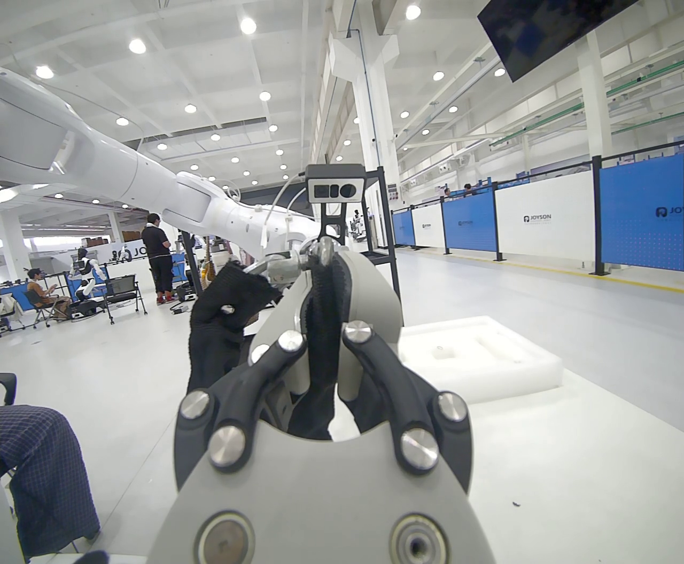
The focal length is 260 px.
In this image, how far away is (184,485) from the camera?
0.173ft

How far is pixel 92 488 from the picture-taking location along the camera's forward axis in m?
0.978

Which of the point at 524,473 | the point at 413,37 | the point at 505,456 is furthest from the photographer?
the point at 413,37

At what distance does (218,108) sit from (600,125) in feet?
18.183

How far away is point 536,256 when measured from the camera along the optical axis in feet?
10.680

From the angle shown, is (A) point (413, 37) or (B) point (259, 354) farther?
(A) point (413, 37)

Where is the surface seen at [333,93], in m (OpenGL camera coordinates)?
(0.042, 3.270, -4.482)

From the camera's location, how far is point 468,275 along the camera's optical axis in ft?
10.636

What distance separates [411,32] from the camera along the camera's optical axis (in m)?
3.352

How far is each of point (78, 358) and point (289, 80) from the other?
4.951 m

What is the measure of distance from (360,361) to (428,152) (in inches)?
254.83

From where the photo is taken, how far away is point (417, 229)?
547.7 cm

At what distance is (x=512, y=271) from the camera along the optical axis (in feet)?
10.498

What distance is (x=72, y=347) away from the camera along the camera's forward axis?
9.051 ft

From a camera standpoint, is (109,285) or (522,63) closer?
(522,63)

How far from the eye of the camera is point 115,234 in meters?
5.640

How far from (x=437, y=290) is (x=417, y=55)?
3.717 metres

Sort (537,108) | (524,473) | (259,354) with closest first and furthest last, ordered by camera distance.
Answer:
(259,354)
(524,473)
(537,108)

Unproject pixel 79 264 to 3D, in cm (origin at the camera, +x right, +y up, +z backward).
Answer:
(-440.9, 20.7, -433.5)

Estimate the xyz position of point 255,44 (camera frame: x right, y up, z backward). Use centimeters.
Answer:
(-108.8, 333.4, -350.8)

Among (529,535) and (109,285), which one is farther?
(109,285)

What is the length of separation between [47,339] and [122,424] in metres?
3.112

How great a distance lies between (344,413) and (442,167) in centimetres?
618.7
